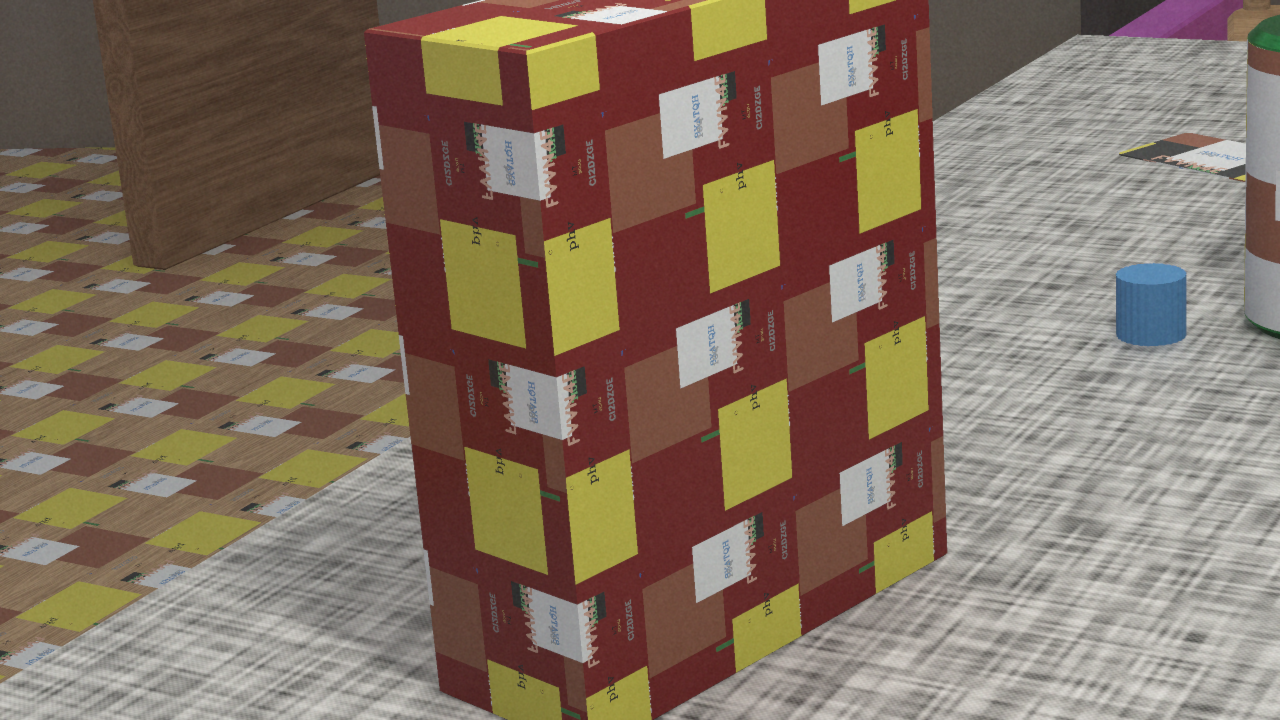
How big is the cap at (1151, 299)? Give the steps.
Actual size ≈ 3.4 cm
Edges: (1151, 263), (1151, 345)
Apparent size = 345 - 263 = 82 px
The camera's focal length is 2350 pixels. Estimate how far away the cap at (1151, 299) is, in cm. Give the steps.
Distance = focal length × actual size / apparent size = 2350 × 3.4 / 82 = 97.4 cm
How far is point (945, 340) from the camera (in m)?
0.964
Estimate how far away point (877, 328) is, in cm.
71.7
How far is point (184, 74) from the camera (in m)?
3.479
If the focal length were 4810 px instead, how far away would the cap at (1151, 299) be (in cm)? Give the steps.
Distance = focal length × actual size / apparent size = 4810 × 3.4 / 82 = 199.4 cm
